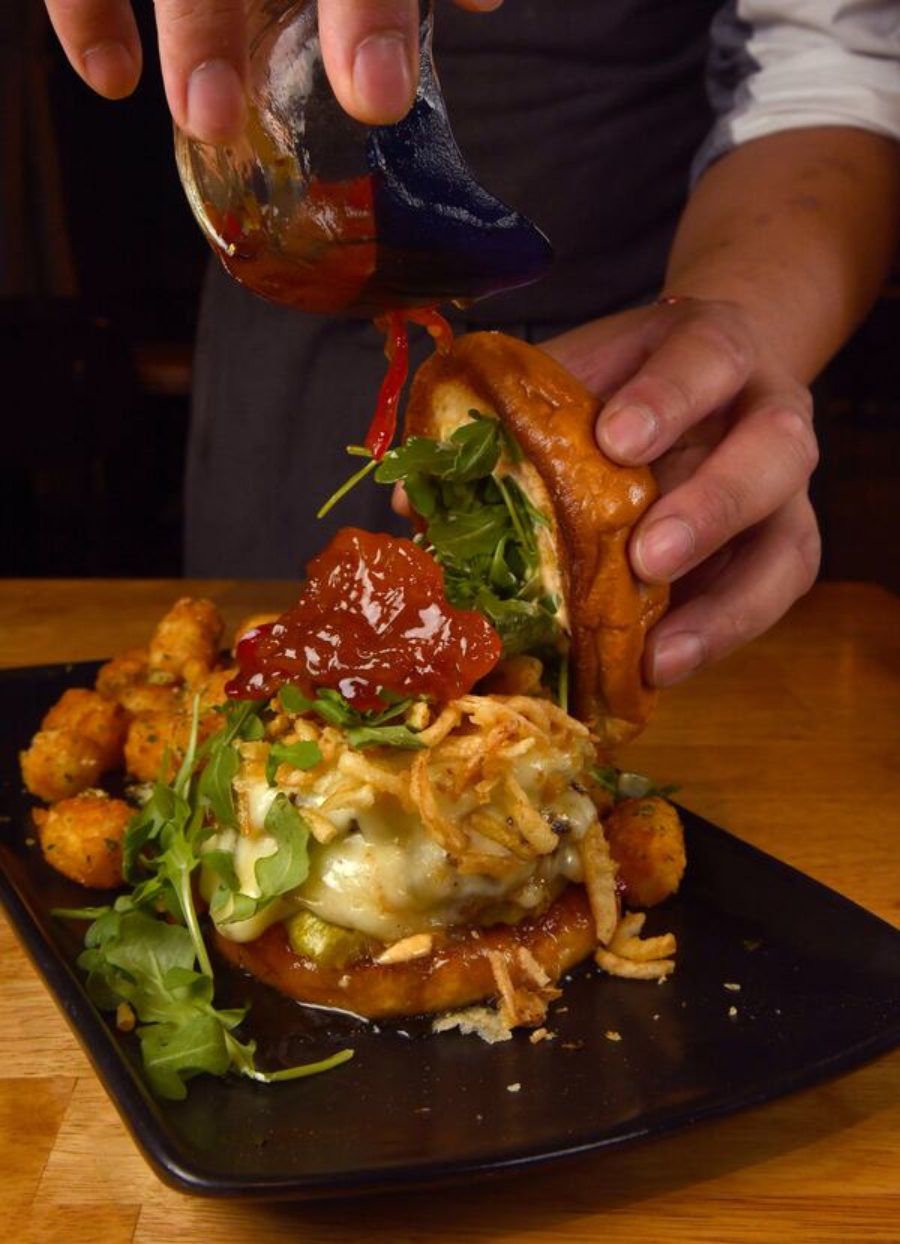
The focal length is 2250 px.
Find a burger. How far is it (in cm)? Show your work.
Pixel: (401, 736)
Edges: (149, 1048), (635, 471)
Size in the image = √((635 - 149)² + (1048 - 471)²) = 754 px
Actual size ≈ 20.3 cm
Distance = focal length × actual size / size in the image = 2250 × 20.3 / 754 = 60.6 cm
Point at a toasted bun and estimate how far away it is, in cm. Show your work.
Pixel: (570, 504)
Edges: (483, 333), (651, 709)
Size in the image = √((651 - 483)² + (709 - 333)²) = 412 px
Actual size ≈ 11.3 cm
Distance = focal length × actual size / size in the image = 2250 × 11.3 / 412 = 61.7 cm
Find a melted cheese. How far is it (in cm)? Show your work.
Pixel: (408, 859)
Edges: (204, 886), (585, 832)
Size in the image = √((585 - 204)² + (886 - 832)²) = 385 px
Actual size ≈ 9.9 cm
Distance = focal length × actual size / size in the image = 2250 × 9.9 / 385 = 57.9 cm
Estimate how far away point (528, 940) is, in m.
0.591
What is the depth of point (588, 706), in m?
0.637
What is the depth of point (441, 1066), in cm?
54.9
